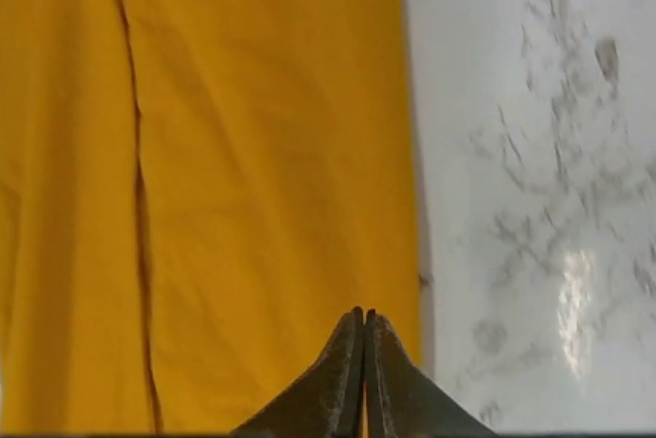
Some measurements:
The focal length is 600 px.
In the left-right direction, the yellow cloth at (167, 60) is displaced from the claw by 74mm left.
